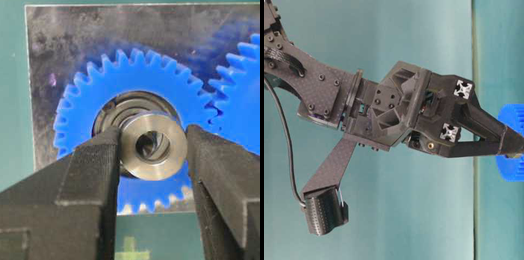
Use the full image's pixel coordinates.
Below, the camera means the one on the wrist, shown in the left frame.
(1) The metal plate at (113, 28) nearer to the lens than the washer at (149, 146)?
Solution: no
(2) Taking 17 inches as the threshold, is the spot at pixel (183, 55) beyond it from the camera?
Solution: no
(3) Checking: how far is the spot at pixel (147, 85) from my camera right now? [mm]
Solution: 182
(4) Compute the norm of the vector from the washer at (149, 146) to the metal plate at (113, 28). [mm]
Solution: 72
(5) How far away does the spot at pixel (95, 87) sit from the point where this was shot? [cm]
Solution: 18.0
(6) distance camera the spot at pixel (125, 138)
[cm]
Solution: 15.8
